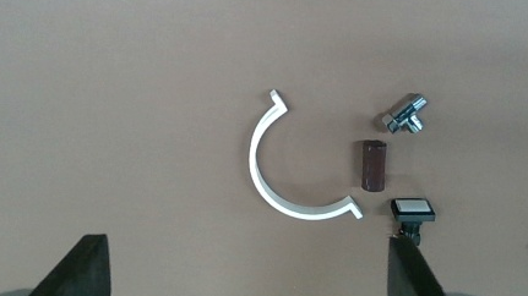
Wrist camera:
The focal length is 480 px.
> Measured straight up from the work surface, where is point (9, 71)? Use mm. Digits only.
0
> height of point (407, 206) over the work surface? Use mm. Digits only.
18
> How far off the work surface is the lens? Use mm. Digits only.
587
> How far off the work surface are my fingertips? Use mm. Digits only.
438
